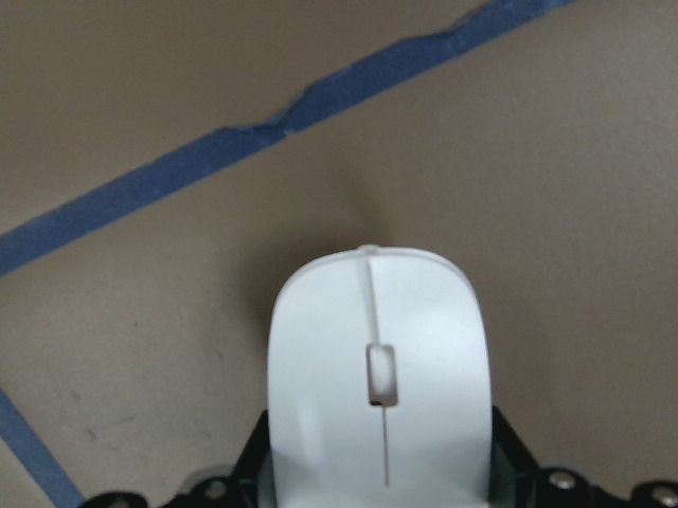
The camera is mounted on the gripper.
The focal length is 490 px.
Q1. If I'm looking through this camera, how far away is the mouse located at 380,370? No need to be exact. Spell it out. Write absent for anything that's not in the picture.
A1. Thirteen centimetres

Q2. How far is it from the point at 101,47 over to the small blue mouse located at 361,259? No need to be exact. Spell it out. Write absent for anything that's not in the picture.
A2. absent

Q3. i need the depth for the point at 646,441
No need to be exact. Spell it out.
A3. Seventeen centimetres

